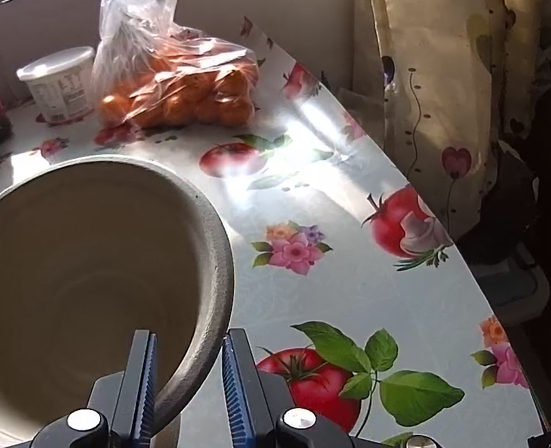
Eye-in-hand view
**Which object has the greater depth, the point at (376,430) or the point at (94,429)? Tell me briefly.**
That's the point at (376,430).

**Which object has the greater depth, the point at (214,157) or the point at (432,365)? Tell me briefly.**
That's the point at (214,157).

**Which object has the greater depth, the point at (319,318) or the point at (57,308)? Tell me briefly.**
That's the point at (319,318).

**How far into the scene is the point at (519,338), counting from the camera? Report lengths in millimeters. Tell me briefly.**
About 820 millimeters from the camera.

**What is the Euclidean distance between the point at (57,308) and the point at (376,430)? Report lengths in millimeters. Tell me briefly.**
Close to 178 millimeters.

